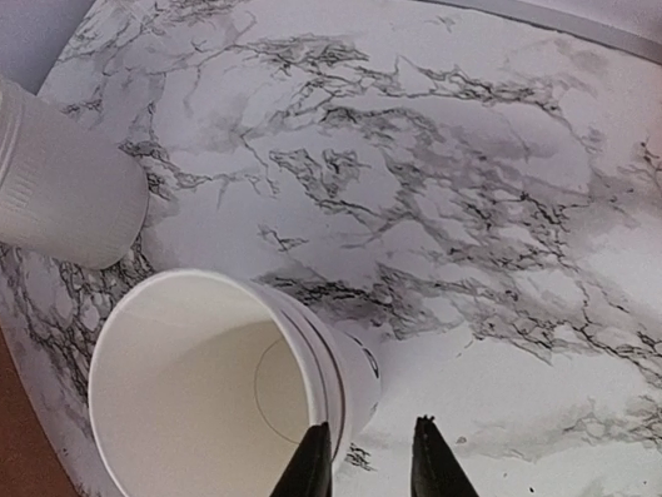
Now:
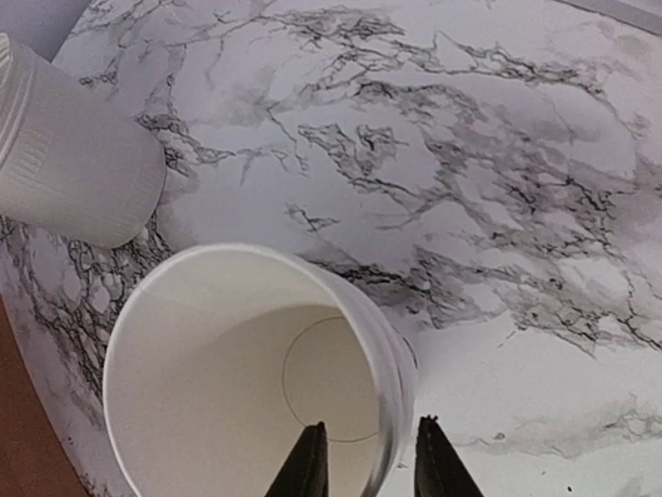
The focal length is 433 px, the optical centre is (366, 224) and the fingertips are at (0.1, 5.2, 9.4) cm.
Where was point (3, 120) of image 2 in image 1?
out of view
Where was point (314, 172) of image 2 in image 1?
[284, 195]
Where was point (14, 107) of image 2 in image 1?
[5, 140]
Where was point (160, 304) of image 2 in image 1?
[136, 323]
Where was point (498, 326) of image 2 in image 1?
[457, 336]
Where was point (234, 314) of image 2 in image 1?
[201, 330]
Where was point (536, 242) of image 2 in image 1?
[491, 256]
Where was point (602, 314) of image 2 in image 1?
[557, 323]
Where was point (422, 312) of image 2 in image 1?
[385, 324]
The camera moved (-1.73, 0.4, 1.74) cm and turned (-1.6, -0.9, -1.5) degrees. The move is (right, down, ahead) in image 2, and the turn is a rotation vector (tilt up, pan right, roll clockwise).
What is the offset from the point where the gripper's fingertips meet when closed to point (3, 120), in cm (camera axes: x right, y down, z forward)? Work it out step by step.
Match in image 1: out of view, so can't triangulate
Depth ≈ 17.0 cm
Right of the camera ≈ -19.4 cm
Down from the camera ≈ -5.5 cm
Offset = (right, down, depth) - fingertips = (-19.4, -5.5, 17.0) - (0.1, 5.2, 9.4) = (-19.5, -10.7, 7.6) cm
Between the fingers? no
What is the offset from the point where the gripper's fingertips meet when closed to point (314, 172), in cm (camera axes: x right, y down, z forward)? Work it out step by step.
Match in image 1: (284, 195)
Lens distortion: small
With the camera's turn undone = (284, 195) rotated by (1.6, 0.9, 1.5) degrees = (292, 181)
Disparity in x = 292 - 314 = -22 px
Pixels from centre = 292 - 366 = -74 px
Depth = (focal length × move right - pixels from centre × move ahead) / disparity = (433 × (-1.73) - (-74) × 1.74) / (-22) = (-749.09 - (-128.76)) / (-22) = -620.33 / (-22) = 28.2 cm
Right of the camera = (x - centre x) × depth / focal length = (314 - 366) × 28.2 / 433 = -3.4 cm
Down from the camera = (y - centre y) × depth / focal length = (172 - 224) × 28.2 / 433 = -3.4 cm
Offset = (right, down, depth) - fingertips = (-3.4, -3.4, 28.2) - (0.1, 5.2, 9.4) = (-3.5, -8.6, 18.8) cm
Between the fingers? no
